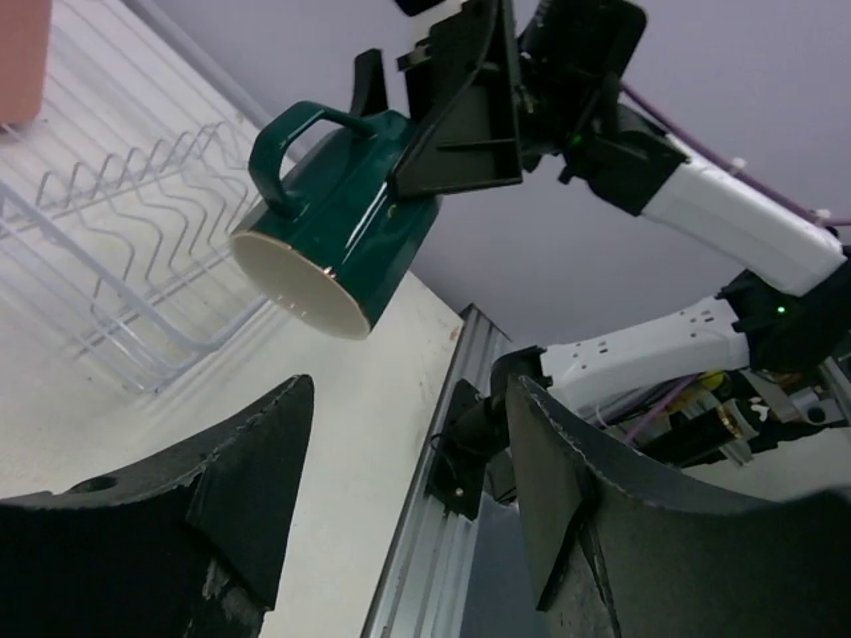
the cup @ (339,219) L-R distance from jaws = 1.4 in to the left.
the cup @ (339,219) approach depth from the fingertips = 4.7 in.
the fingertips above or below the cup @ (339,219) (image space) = Below.
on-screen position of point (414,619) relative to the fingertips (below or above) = Below.
